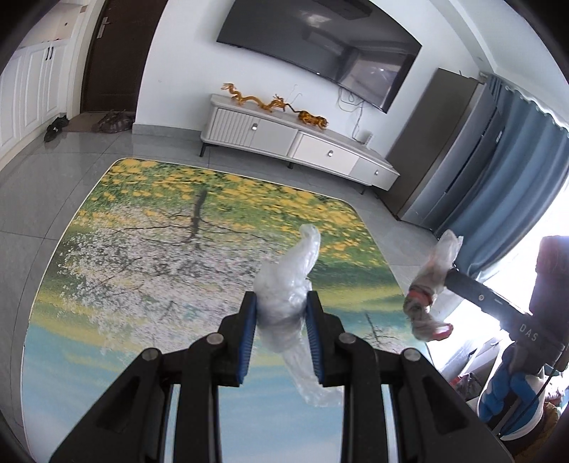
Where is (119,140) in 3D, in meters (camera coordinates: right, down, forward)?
(-1.215, -0.743, 1.175)

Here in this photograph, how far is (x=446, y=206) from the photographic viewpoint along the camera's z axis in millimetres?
1945

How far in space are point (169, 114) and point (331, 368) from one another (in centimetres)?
182.3

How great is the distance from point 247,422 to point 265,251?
0.783 feet

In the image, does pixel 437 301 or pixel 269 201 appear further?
pixel 437 301

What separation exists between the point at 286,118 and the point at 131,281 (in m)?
1.503

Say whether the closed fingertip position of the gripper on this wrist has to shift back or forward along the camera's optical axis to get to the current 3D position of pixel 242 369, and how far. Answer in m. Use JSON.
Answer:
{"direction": "back", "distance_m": 0.064}

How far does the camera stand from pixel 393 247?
5.056ft

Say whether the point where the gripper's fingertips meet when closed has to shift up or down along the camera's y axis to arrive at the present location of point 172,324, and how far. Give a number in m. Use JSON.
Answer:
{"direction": "down", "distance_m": 0.056}

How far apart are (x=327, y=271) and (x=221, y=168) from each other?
4.066 ft

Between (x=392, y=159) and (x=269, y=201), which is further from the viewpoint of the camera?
(x=392, y=159)

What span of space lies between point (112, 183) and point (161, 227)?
0.158 m

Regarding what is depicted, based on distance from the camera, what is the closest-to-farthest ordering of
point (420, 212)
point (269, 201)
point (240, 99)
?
point (269, 201)
point (240, 99)
point (420, 212)

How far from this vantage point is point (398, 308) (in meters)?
0.352

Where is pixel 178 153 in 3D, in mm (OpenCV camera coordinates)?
(-716, -598, 1309)

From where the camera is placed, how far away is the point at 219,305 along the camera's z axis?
241mm

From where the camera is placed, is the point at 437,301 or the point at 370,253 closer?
the point at 370,253

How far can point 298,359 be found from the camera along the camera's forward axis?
0.338 feet

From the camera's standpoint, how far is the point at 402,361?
0.199ft

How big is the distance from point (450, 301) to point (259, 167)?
6.175ft

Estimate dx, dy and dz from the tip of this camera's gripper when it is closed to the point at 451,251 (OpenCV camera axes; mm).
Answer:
(143, -25, 12)

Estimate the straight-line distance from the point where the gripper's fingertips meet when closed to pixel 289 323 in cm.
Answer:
2.5

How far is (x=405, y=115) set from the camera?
1.734m

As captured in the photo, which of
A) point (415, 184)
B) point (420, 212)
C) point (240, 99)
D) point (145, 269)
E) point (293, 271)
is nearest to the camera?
point (293, 271)

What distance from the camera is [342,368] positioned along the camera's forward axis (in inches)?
2.55

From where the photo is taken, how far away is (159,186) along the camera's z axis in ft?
1.122

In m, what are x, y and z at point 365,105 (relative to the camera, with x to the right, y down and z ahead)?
(0.762, -1.224, 1.606)
